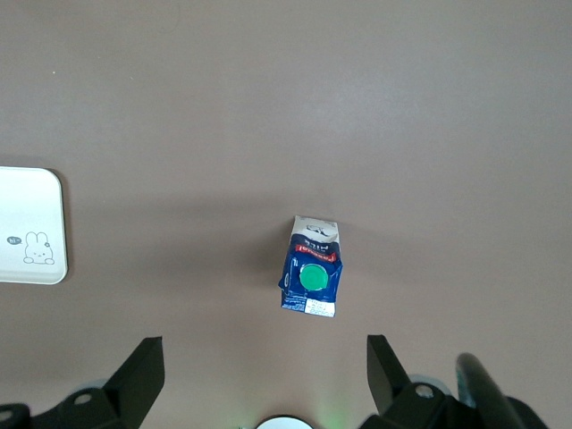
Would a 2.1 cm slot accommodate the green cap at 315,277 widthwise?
nope
